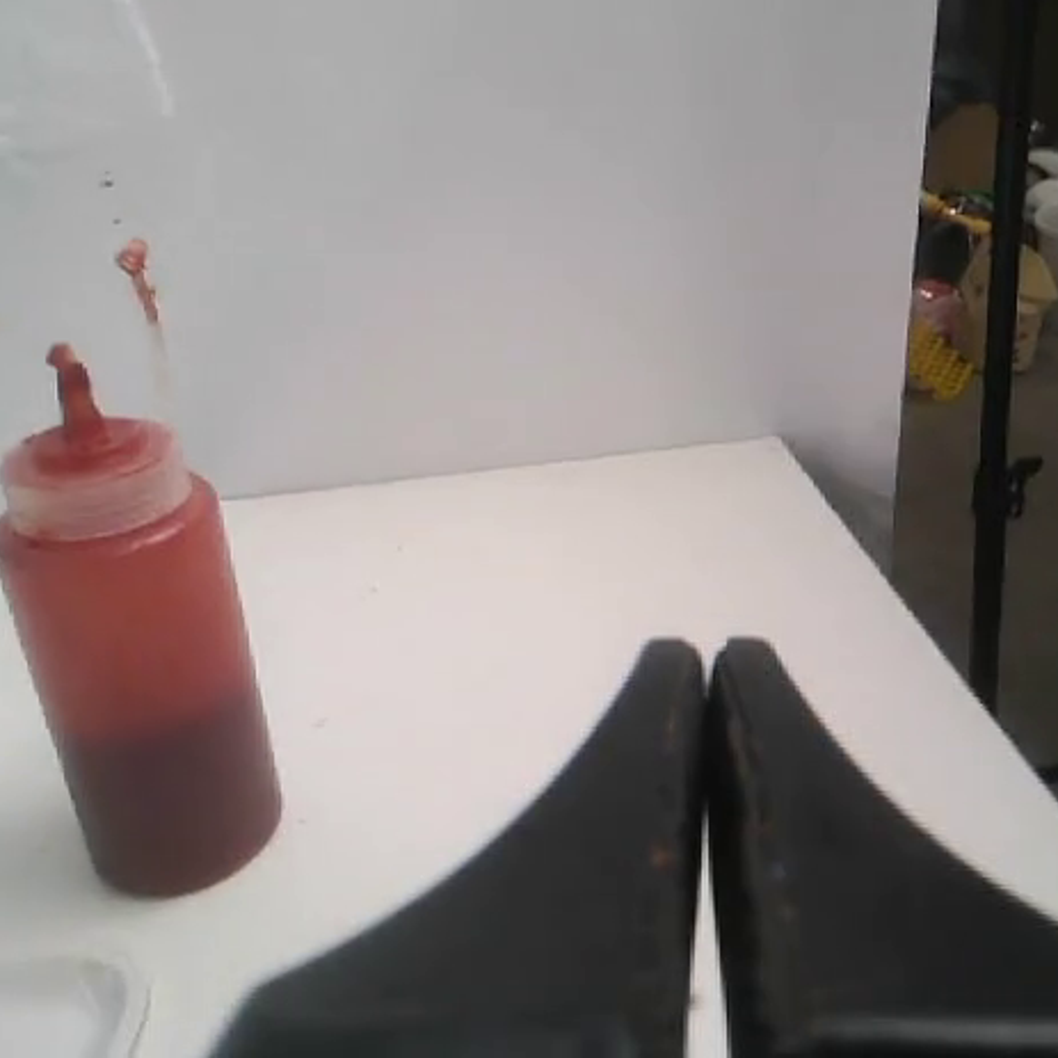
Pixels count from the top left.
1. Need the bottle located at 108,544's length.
8.1 inches, roughly.
